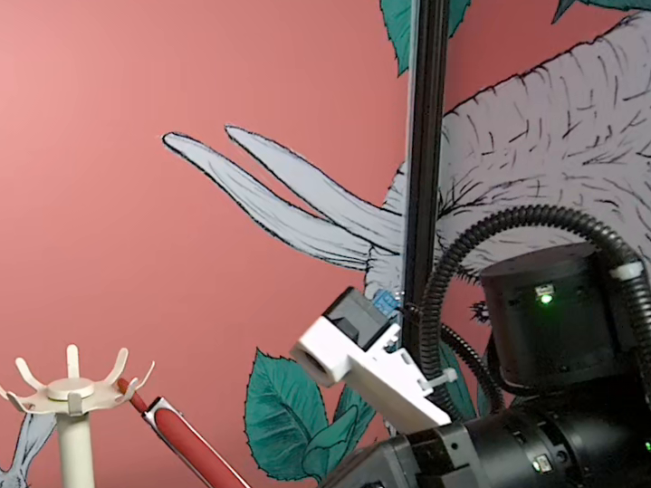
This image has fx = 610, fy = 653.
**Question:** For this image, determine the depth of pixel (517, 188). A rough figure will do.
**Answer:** Close to 0.95 metres.

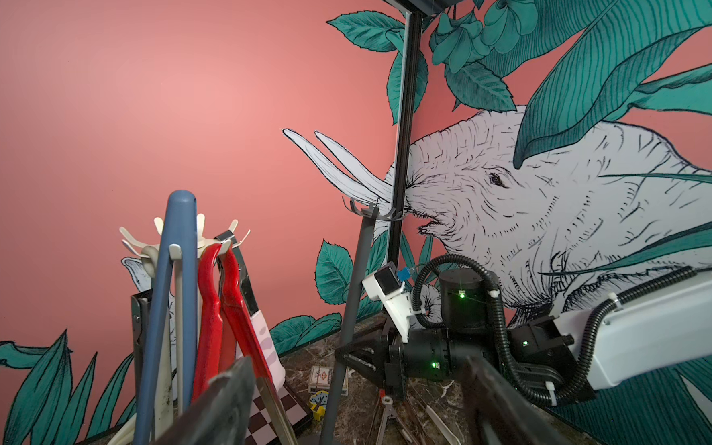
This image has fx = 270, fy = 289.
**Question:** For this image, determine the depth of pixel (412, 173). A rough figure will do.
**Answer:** Close to 0.93 metres.

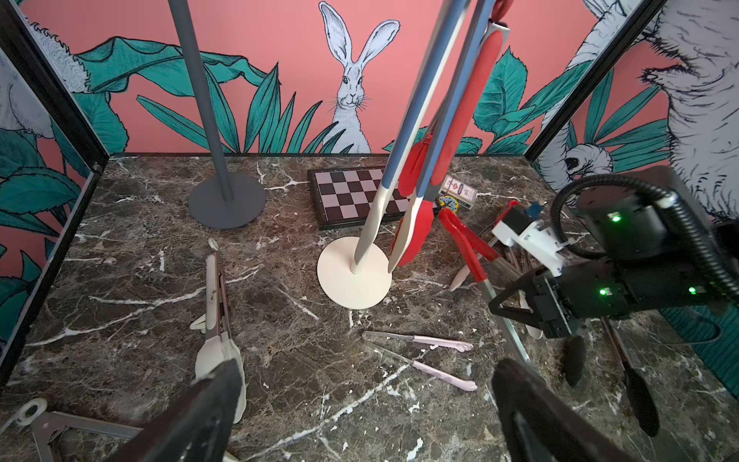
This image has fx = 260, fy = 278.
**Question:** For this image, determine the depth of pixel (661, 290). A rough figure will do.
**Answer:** Close to 0.24 metres.

